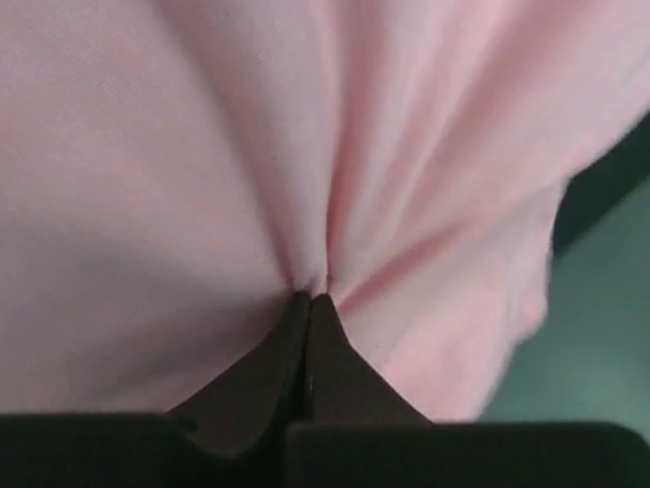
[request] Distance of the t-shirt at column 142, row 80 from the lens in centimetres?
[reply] 10.4 centimetres
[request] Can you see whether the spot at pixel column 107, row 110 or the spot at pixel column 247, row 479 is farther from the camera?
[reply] The spot at pixel column 107, row 110
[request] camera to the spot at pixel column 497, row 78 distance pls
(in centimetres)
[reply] 14.6 centimetres
